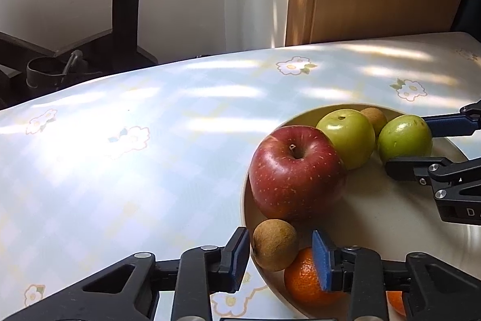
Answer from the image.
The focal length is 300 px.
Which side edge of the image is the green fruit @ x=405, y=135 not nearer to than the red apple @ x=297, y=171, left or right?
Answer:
Left
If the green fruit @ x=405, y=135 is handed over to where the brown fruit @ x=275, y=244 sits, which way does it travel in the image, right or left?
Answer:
Left
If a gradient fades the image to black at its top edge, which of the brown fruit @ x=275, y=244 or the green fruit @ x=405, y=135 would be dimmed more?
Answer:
The green fruit
